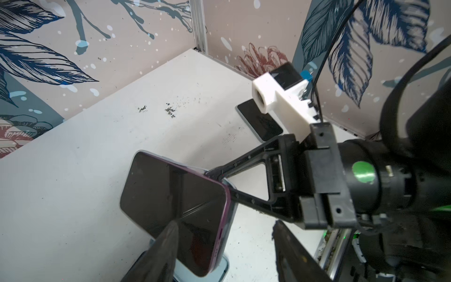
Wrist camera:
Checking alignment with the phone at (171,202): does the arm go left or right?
That's left.
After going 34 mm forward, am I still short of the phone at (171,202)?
Yes.
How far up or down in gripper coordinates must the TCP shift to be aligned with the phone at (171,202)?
You'd move 37 mm down.
